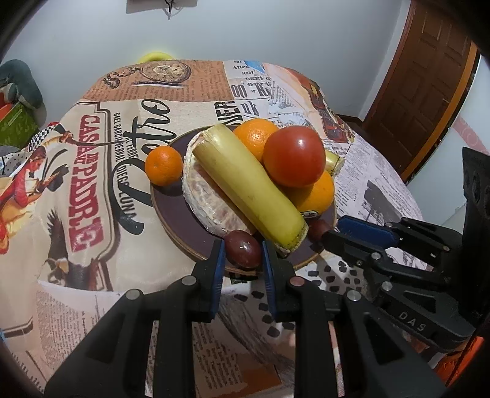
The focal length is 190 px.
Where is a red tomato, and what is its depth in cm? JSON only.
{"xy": [293, 158], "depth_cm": 11.8}
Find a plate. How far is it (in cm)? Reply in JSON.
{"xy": [181, 224], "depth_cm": 13.8}
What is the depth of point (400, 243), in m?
0.120
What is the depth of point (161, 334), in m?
0.045
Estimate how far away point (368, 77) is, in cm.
134.0
